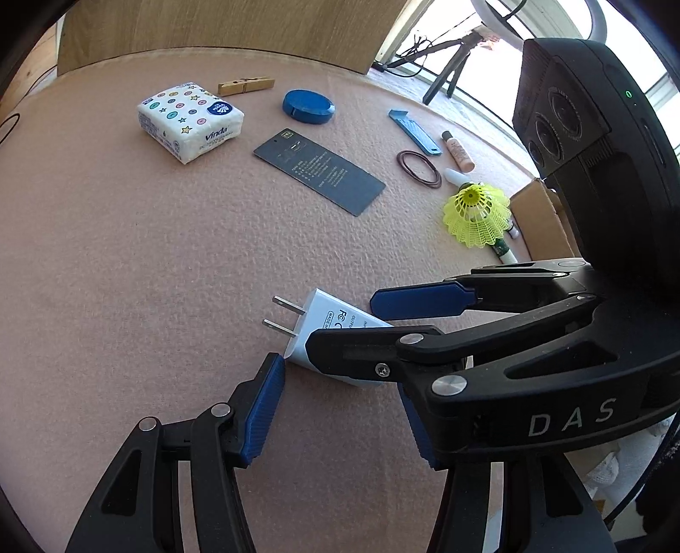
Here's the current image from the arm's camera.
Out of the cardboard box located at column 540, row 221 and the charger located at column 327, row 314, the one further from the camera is the cardboard box.
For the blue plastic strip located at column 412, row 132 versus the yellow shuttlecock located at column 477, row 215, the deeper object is the blue plastic strip.
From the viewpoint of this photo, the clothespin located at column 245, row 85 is 18.6 centimeters away.
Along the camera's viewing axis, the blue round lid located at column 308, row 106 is 19.7 centimeters out.
